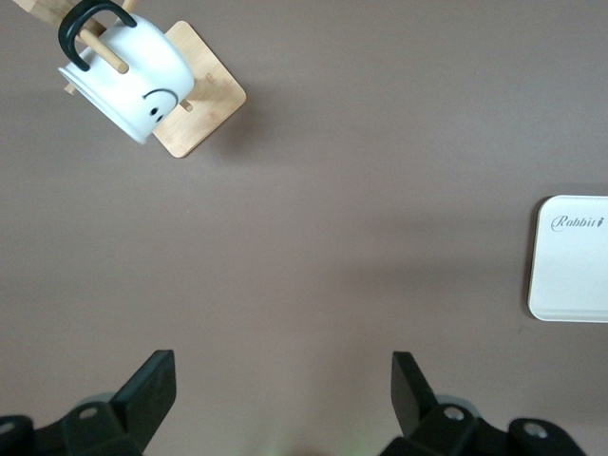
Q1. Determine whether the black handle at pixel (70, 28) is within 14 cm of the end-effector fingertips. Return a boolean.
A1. false

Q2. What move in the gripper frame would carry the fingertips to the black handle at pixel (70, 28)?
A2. left: 17.7 cm, up: 21.1 cm, forward: 14.4 cm

